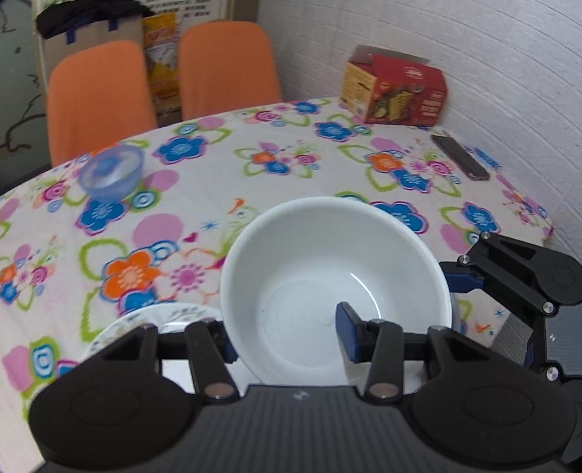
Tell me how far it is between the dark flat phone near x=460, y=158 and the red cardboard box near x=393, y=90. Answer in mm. 205 mm.
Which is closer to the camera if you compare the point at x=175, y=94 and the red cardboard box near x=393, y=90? The red cardboard box near x=393, y=90.
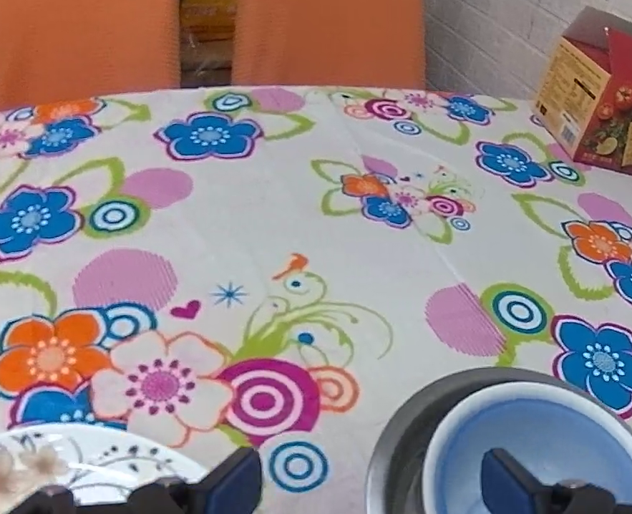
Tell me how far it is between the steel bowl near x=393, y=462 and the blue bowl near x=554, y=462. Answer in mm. 89 mm.
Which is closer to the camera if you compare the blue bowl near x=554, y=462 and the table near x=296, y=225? The blue bowl.
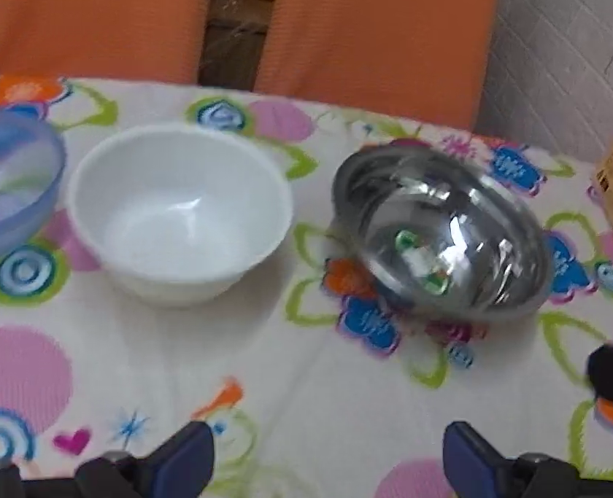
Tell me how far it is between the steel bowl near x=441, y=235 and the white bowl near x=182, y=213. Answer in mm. 165 mm.
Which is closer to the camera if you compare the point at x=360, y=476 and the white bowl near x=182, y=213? The point at x=360, y=476.
